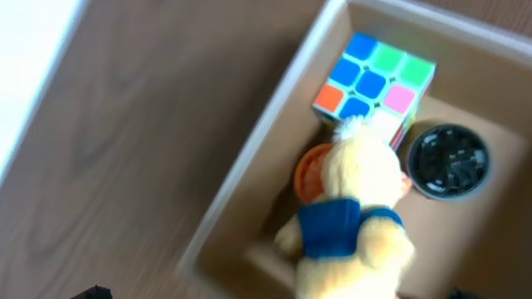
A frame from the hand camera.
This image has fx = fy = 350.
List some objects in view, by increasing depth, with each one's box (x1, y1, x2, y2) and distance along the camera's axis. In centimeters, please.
1. rubik's cube: [313, 32, 435, 150]; 21.3 cm
2. black round container: [407, 124, 490, 200]; 22.7 cm
3. orange round object: [293, 144, 332, 204]; 24.6 cm

